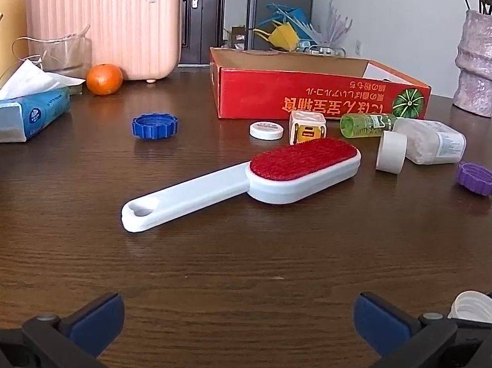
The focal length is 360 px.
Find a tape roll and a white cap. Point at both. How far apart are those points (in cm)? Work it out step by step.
Tape roll: at (391, 156), depth: about 34.7 cm
White cap: at (262, 129), depth: about 42.4 cm
Offset in the image plane: about 13.5 cm
Depth offset = 42.4 - 34.7 = 7.7 cm
Total distance = sqrt(offset in the image plane^2 + depth offset^2) = sqrt(13.5^2 + 7.7^2) = 15.5 cm
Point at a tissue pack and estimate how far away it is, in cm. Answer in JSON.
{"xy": [15, 119], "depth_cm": 37.7}
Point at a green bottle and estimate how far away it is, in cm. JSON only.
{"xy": [356, 125], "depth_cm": 43.4}
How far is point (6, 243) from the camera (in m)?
0.232
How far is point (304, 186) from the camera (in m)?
0.293
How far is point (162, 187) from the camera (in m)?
0.318
